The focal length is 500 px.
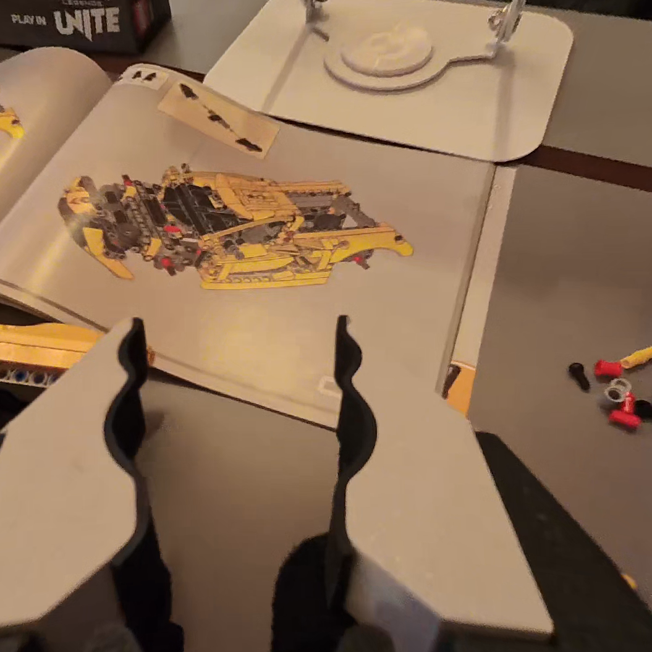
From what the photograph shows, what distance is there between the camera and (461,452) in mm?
90

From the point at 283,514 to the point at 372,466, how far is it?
126 millimetres

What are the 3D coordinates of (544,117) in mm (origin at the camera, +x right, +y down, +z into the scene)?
(128, -123, 345)

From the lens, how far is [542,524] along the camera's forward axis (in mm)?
78

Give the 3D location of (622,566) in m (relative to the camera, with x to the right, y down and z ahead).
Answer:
(0.106, 0.091, 0.195)

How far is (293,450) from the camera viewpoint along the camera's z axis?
213 millimetres

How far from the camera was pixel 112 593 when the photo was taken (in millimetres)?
61

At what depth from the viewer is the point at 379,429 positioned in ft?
0.307

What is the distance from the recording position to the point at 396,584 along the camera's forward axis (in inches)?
2.56

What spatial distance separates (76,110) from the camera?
1.028 ft

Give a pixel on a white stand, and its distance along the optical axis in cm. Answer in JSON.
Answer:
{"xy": [392, 70], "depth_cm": 36.0}

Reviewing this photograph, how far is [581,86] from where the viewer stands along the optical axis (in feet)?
1.211

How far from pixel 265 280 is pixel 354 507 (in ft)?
0.649
